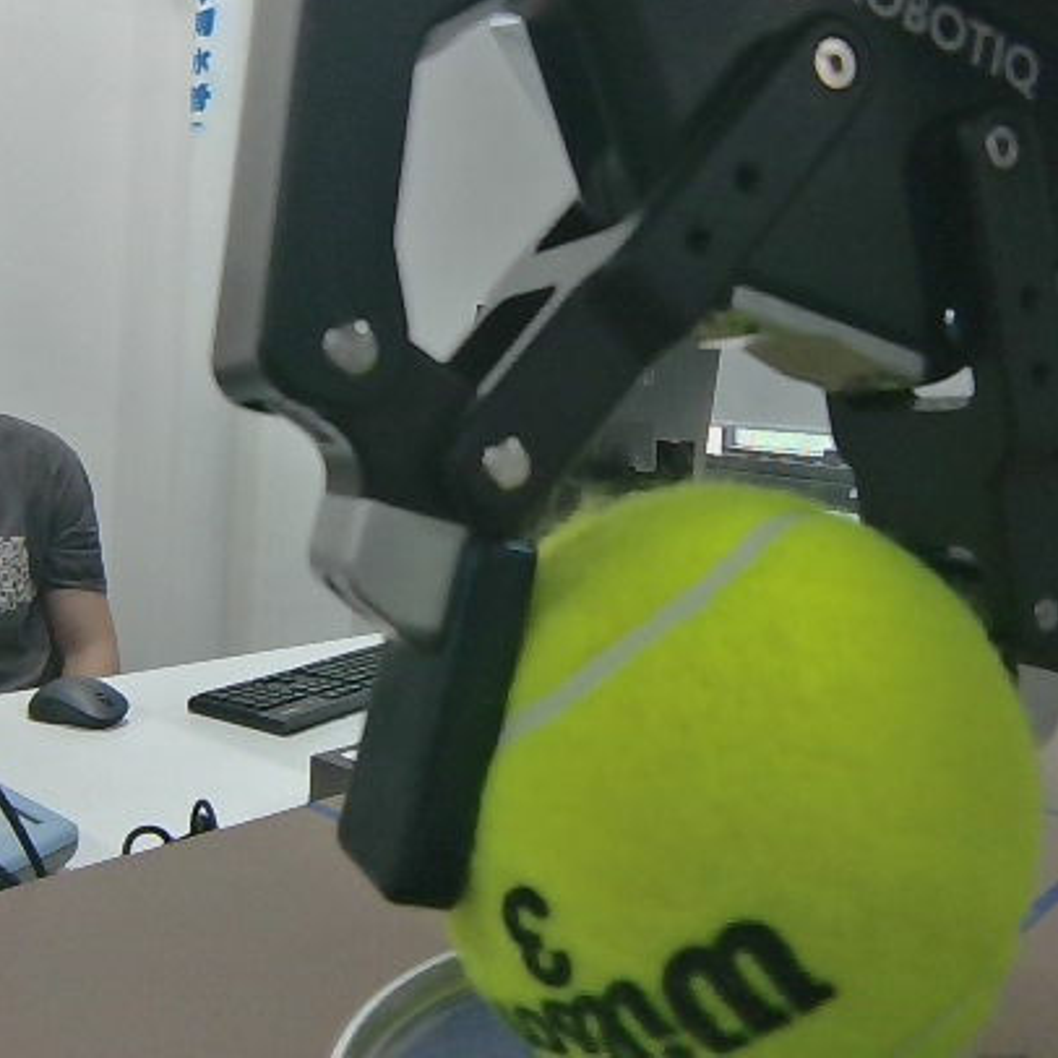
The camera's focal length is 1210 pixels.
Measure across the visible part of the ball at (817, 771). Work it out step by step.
Actual size ≈ 5.8 cm
Endpoints: (488, 771), (1038, 771)
Size in the image = 1038 - 488 = 550 px
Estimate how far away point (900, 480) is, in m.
0.175
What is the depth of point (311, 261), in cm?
12.0
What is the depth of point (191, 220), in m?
2.594
